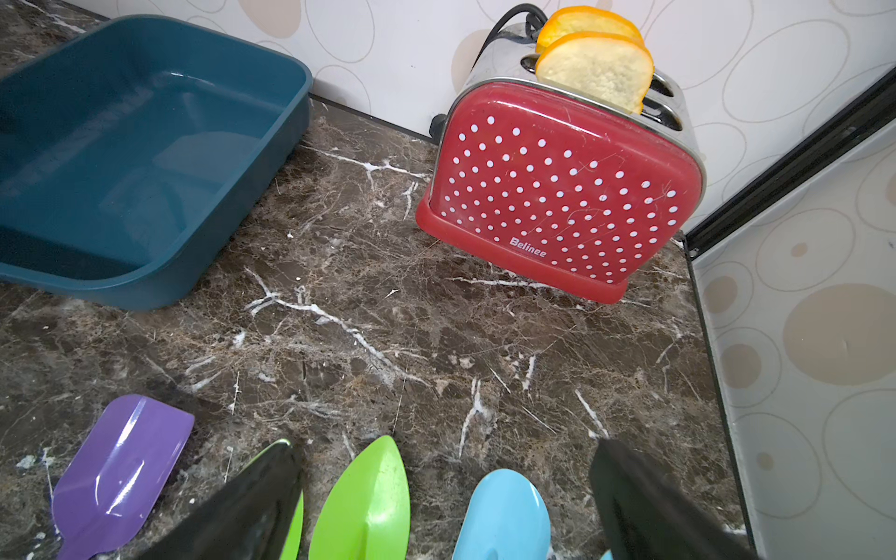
Q: Is the purple shovel located on the left relative to the gripper in this image?
A: Yes
Q: Compared with the jaws, is the red dotted toaster on the left or the right?
A: Right
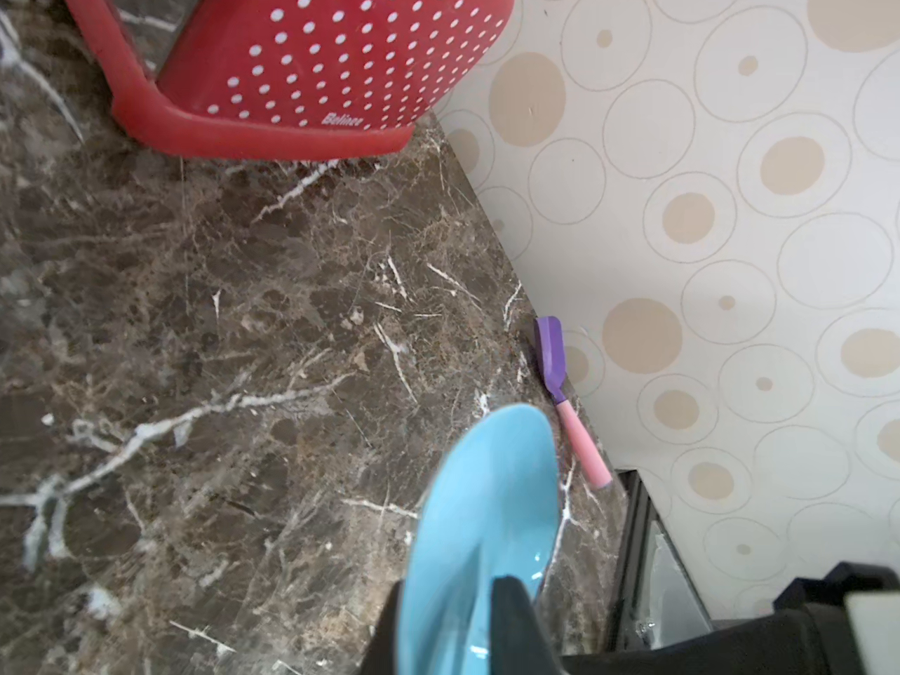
Q: Is the red dotted toaster located on the left relative to the gripper in this image?
A: Yes
